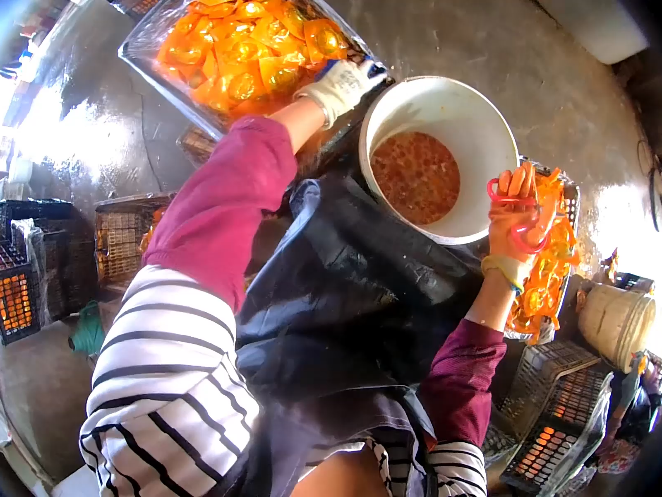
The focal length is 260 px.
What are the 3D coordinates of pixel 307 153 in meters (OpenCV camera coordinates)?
(-0.041, -0.174, 0.444)

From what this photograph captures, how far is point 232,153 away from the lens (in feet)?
0.731

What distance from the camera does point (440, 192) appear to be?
66.0 cm

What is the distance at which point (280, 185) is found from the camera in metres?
0.267

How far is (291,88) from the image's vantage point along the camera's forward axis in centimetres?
40.9

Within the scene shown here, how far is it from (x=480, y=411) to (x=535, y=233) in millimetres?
242

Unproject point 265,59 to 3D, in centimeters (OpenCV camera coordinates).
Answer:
(-11.1, -33.6, 35.1)

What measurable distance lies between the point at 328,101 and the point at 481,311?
358 mm

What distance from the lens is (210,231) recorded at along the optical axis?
18.4 centimetres

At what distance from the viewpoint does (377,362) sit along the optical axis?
1.305 feet

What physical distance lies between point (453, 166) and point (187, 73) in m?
0.698

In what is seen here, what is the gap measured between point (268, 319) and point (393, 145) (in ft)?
1.903

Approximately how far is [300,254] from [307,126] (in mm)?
181

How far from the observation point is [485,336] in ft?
0.913

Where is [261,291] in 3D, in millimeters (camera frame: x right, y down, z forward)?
(-104, 65, 373)

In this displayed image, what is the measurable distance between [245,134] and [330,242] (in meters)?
0.179

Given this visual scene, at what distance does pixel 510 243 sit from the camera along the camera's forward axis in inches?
10.97

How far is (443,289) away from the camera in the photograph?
1.084 ft
